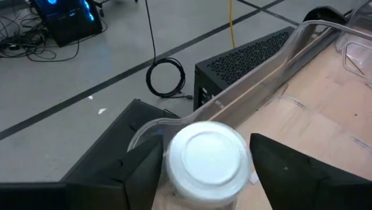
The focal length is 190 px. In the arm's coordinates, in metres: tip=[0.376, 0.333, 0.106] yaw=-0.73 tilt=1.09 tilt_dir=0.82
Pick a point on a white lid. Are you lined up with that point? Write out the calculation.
White lid: at (208, 154)
Going straight down, the gripper lands at: (204, 139)
Offset right in the image ≈ 0.001 m
Offset up in the image ≈ -0.013 m
Image right, in the arm's axes = (cos(yaw), sin(yaw)) = (cos(-0.73), sin(-0.73)) = (0.745, -0.667)
Image up, in the arm's axes = (-sin(yaw), cos(yaw)) = (0.667, 0.745)
Move = offset right × image right + offset up × image up = 0.001 × (0.745, -0.667) + (-0.013) × (0.667, 0.745) = (-0.008, -0.010) m
Goal = tip + move = (0.376, 0.333) + (-0.008, -0.010) = (0.368, 0.323) m
Length of the move = √((-0.008)² + (-0.010)²) = 0.013 m
Lined up (within 0.02 m)? 0.013 < 0.02, so yes
